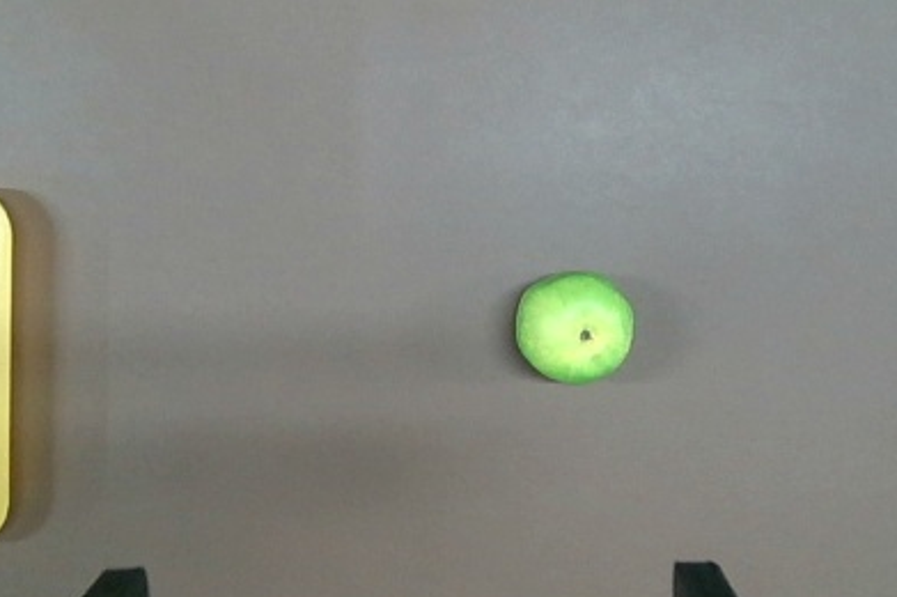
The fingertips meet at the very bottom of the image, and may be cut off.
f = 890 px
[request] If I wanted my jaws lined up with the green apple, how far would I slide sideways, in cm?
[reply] right by 8.1
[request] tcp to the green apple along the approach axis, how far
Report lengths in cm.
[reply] 40.7
